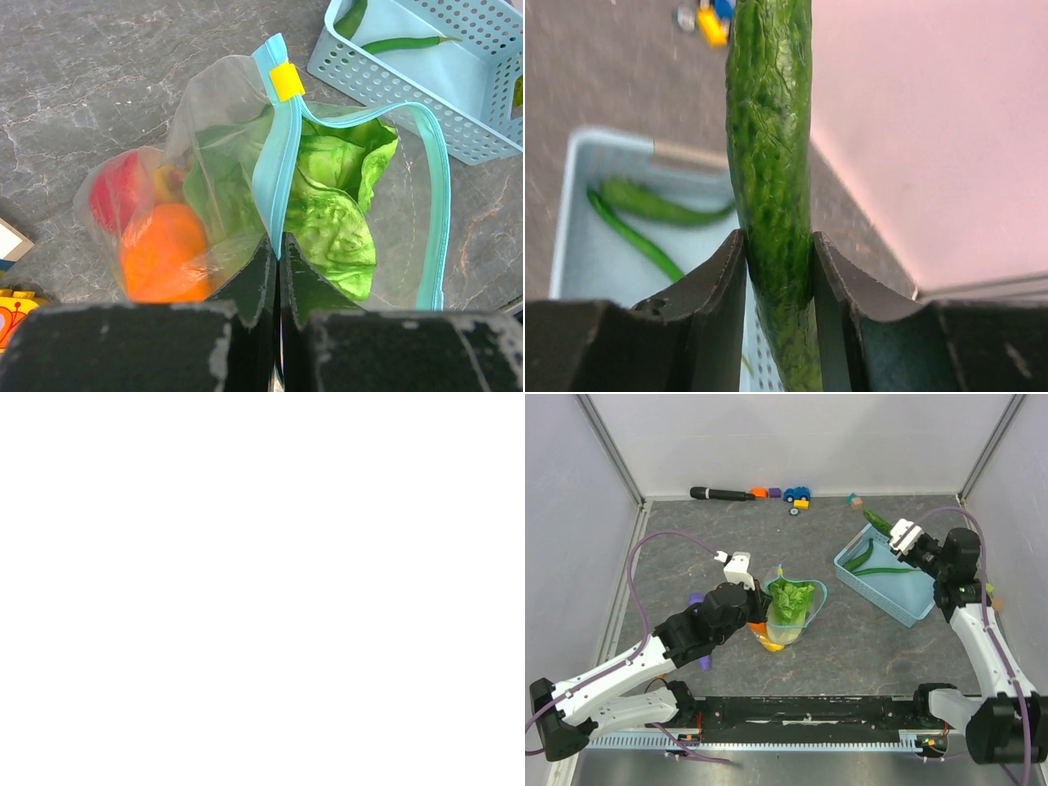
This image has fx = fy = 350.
please estimate depth for the light-blue lattice basket at <455, 123>
A: 26.4 centimetres
B: 40.0 centimetres
C: 60.6 centimetres

B

Please report the distance between the lens and the red fruit at <116, 188>.
A: 60.4 centimetres
B: 31.5 centimetres
C: 16.4 centimetres
D: 115.8 centimetres

B

I need to know which is nearer the camera, the spot at <128, 140> or the spot at <392, 163>.
A: the spot at <392, 163>
B: the spot at <128, 140>

B

For the spot at <14, 319> and the yellow slider at <286, 81>, whose distance to the camera is larger?
A: the spot at <14, 319>
B: the yellow slider at <286, 81>

A

What depth would a depth sensor at the camera report for the spot at <385, 80>?
A: 38.5 centimetres
B: 19.4 centimetres
C: 76.2 centimetres

A

Guess how far the spot at <366, 90> is from the lens.
A: 41.5 centimetres
B: 21.0 centimetres
C: 162.9 centimetres
D: 82.2 centimetres

A

Can you measure the light-blue lattice basket at <455, 123> to the red fruit at <116, 188>?
A: 37.3 centimetres
B: 26.5 centimetres
C: 18.9 centimetres
D: 52.4 centimetres

A

